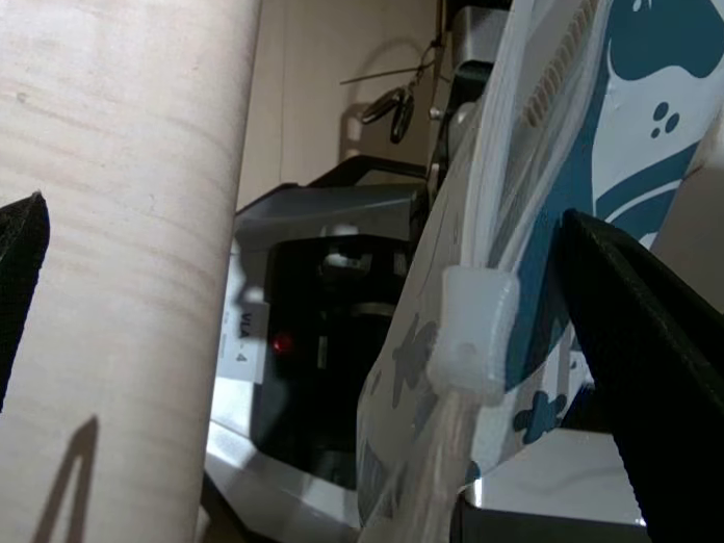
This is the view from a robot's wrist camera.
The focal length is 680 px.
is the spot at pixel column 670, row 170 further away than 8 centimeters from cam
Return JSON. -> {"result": true}
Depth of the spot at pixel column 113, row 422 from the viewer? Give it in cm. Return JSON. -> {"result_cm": 27.2}
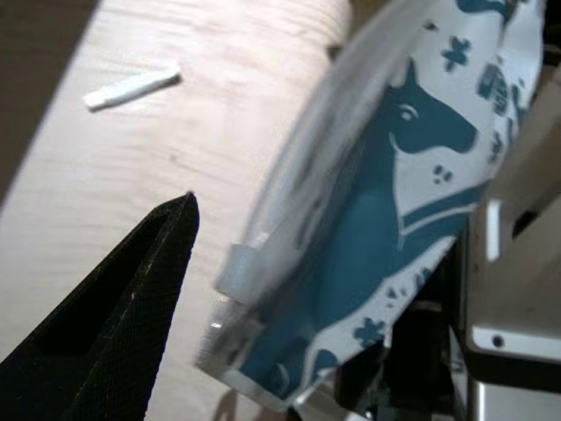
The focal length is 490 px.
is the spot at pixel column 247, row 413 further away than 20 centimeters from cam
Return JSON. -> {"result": true}
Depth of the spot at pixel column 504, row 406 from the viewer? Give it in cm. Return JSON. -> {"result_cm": 38.9}
